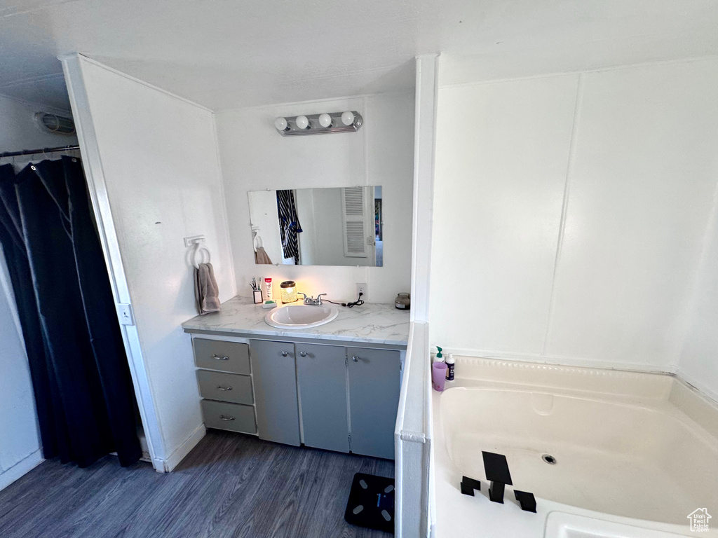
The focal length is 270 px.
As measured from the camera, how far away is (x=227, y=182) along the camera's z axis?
2.10 m

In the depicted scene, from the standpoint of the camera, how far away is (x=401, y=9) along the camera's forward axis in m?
0.93

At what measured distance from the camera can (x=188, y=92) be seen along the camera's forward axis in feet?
5.36

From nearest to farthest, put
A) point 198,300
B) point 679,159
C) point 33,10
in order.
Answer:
point 33,10
point 679,159
point 198,300

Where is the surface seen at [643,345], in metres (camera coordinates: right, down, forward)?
(1.53, 0.41, 1.46)

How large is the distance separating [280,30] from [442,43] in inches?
25.6

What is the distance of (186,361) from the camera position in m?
1.78

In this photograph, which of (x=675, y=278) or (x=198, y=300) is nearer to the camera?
(x=675, y=278)

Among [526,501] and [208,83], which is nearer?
[526,501]

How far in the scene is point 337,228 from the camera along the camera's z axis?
197 centimetres

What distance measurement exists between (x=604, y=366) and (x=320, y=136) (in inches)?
87.9

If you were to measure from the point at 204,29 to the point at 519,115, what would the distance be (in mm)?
1476

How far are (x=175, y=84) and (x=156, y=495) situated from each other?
2.32 meters

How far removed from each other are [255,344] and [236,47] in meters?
1.53

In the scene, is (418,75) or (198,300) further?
(198,300)

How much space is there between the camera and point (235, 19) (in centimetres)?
97

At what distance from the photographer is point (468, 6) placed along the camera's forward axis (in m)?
0.91

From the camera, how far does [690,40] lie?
1080 mm

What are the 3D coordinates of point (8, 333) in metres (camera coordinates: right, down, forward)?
(-2.05, 0.38, 1.59)

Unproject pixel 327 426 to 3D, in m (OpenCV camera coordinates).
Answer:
(-0.20, 1.00, 1.73)

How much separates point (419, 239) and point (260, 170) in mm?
1372

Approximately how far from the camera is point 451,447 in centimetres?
141

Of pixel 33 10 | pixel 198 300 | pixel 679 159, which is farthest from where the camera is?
pixel 198 300
